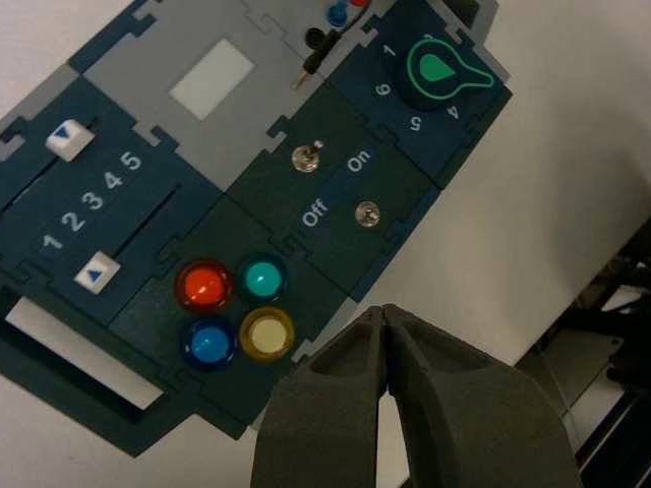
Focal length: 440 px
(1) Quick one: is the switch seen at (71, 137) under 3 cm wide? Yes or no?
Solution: Yes.
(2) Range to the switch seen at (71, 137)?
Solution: 22.6 cm.
